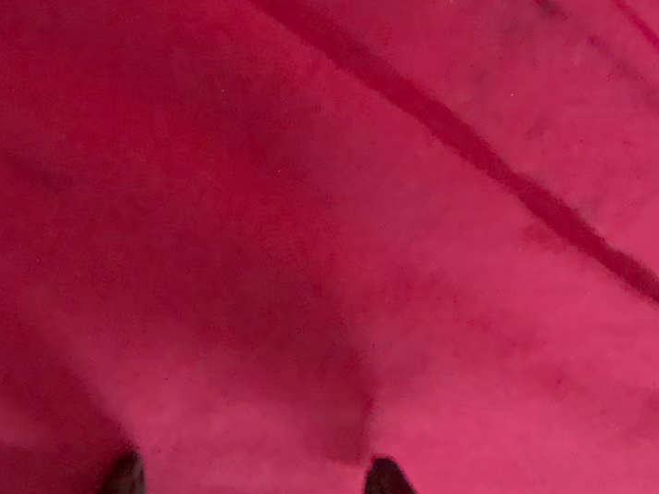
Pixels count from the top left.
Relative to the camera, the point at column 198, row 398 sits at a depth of 0.096 m.
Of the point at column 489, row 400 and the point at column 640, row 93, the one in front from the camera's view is the point at column 640, row 93.
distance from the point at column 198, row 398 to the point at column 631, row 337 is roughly 0.075 m
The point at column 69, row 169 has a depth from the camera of 0.074 m.
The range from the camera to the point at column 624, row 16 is 0.088 m.
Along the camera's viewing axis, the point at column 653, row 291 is 0.116 m out.
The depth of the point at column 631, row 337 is 0.119 m.
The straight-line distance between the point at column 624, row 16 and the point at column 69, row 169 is 0.077 m.
